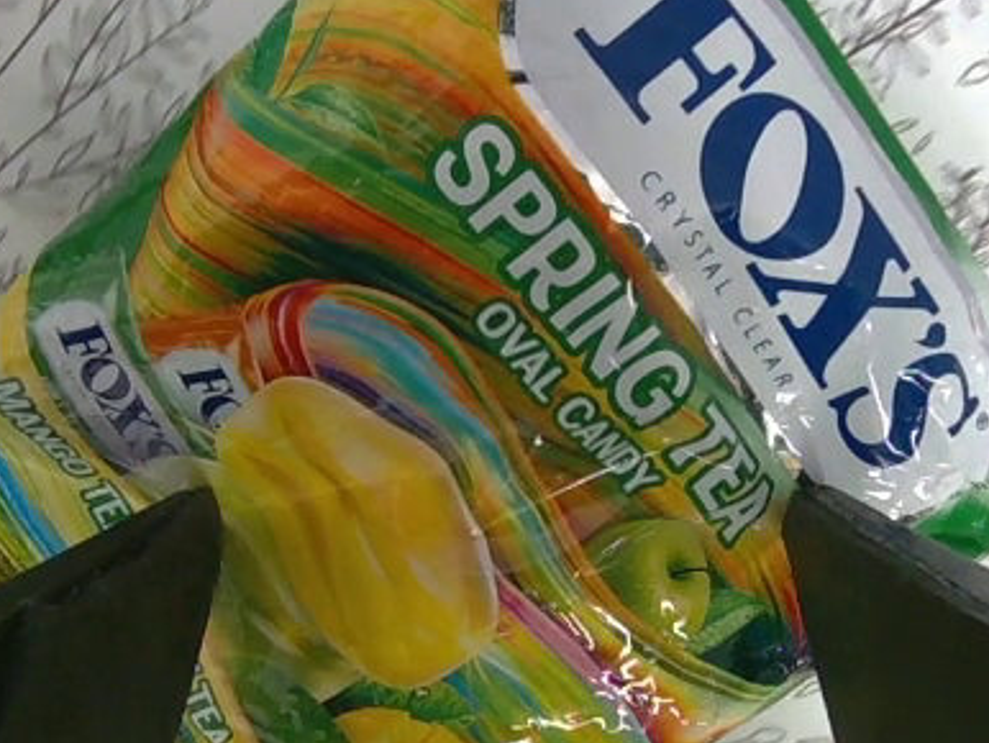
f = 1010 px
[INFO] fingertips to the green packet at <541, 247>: 4 cm
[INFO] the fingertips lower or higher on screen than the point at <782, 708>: higher
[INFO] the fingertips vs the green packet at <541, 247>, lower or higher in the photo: lower
